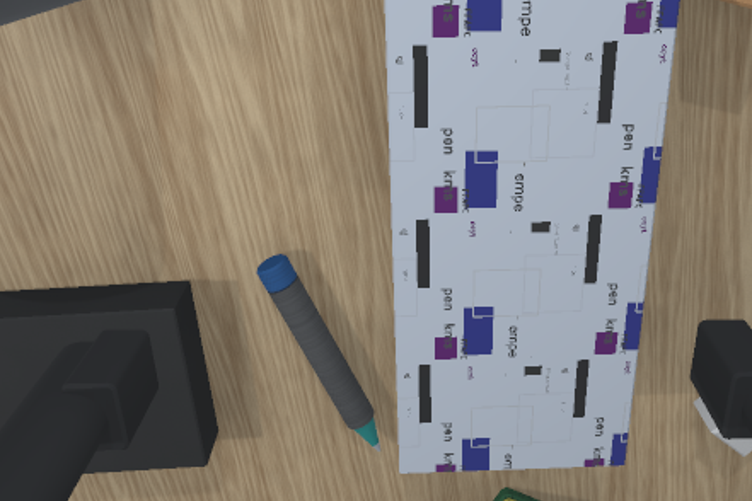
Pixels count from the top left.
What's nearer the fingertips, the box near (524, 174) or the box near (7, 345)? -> the box near (524, 174)
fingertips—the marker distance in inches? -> 7.3 in
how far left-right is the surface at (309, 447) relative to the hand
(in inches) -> left: 2.1 in
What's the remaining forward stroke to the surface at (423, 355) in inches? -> 4.3 in
